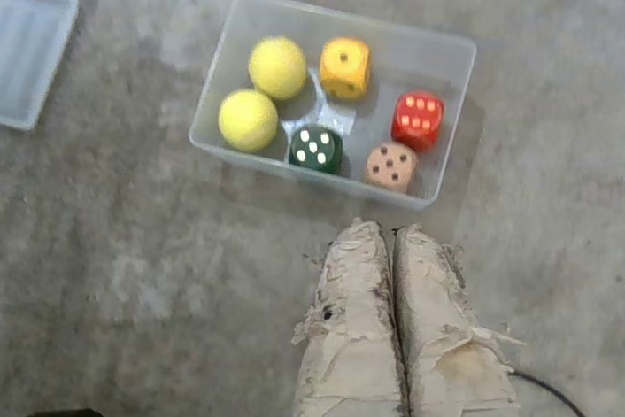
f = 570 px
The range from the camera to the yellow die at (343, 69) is 61 cm.
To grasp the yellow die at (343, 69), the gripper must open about 5 cm.
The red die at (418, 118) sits 59 cm from the camera.
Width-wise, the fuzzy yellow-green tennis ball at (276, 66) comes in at 6 cm.
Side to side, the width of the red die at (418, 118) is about 5 cm.
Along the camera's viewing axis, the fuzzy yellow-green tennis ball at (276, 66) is 61 cm out.
